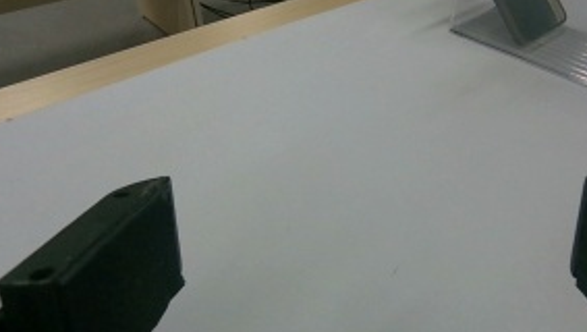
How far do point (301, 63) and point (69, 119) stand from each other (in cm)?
18.7

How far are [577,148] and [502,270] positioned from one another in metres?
0.131

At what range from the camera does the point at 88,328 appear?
6.8 cm

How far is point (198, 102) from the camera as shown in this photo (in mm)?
354

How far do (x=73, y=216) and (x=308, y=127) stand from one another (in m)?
0.156

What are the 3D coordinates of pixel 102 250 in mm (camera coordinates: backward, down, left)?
(-71, 13, 29)

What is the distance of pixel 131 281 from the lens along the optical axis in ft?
0.259

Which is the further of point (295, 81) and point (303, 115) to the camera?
point (295, 81)

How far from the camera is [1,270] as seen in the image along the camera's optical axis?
241 mm

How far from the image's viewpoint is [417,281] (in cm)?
22.0

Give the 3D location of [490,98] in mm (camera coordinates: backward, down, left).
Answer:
(-344, -54, -157)

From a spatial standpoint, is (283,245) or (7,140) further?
(7,140)

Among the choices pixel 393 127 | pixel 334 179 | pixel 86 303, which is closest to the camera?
pixel 86 303

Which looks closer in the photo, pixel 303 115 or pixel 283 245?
pixel 283 245

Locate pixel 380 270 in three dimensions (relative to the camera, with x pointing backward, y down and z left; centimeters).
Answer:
(-22.6, 5.3, -4.5)

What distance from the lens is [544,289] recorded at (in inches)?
8.27

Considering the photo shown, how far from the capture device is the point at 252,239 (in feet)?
0.809

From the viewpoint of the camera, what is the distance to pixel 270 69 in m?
0.390

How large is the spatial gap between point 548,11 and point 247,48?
0.267 metres

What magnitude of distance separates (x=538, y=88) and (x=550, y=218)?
155 mm

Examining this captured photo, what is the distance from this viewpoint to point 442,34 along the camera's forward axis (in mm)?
437

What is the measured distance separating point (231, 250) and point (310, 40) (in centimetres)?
25.6

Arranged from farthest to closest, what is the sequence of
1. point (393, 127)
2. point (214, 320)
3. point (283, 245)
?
point (393, 127) → point (283, 245) → point (214, 320)
